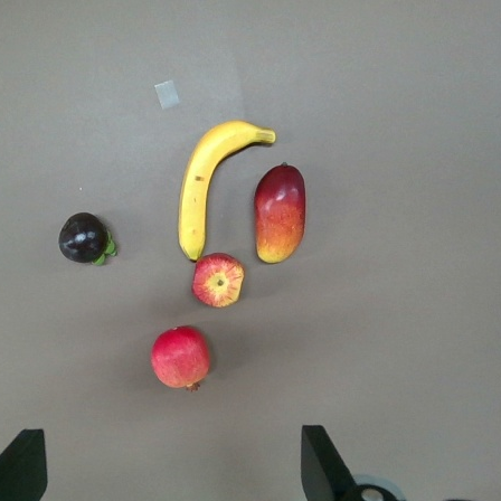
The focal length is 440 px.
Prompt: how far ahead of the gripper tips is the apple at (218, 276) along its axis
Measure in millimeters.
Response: 366 mm

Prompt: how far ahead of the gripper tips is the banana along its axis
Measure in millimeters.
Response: 374 mm

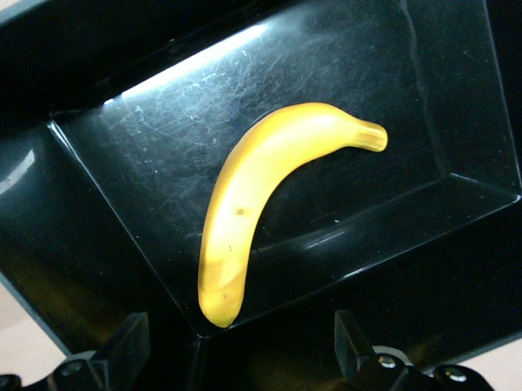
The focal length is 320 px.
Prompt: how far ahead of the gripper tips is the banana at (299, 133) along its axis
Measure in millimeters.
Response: 40 mm

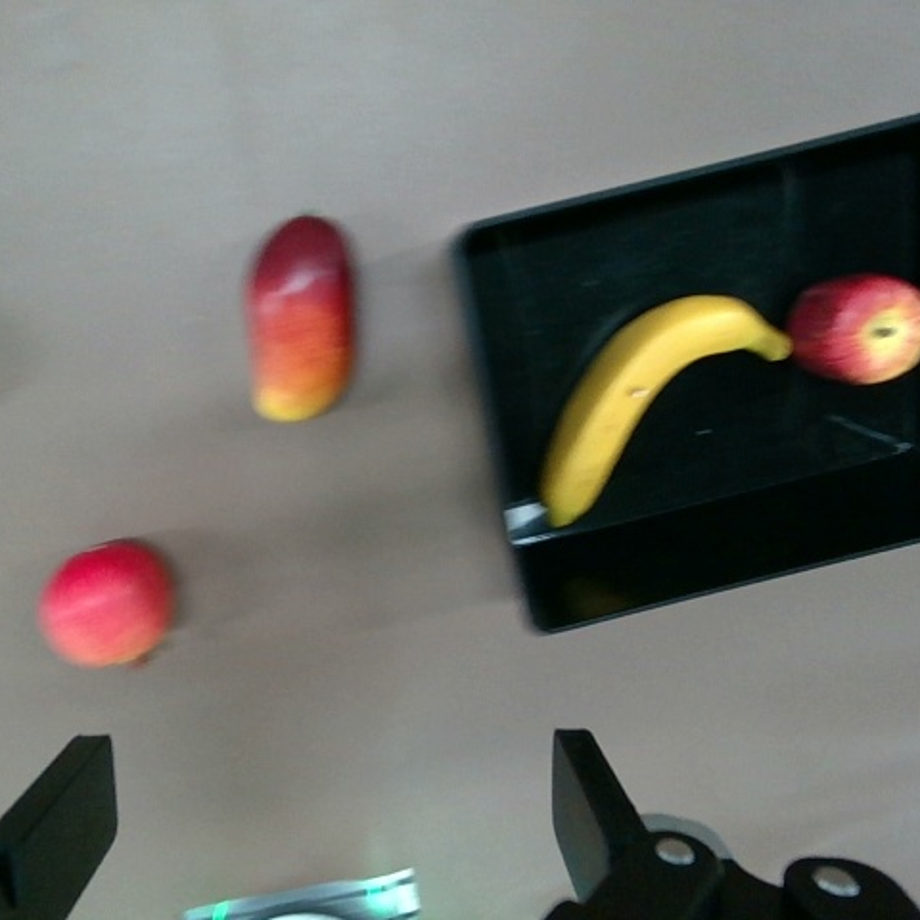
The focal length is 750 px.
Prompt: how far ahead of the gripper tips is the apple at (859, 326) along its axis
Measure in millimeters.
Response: 282 mm

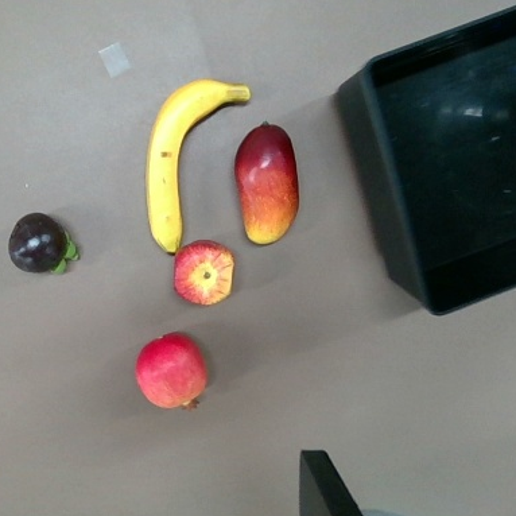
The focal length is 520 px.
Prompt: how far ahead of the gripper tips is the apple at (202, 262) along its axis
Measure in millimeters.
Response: 366 mm

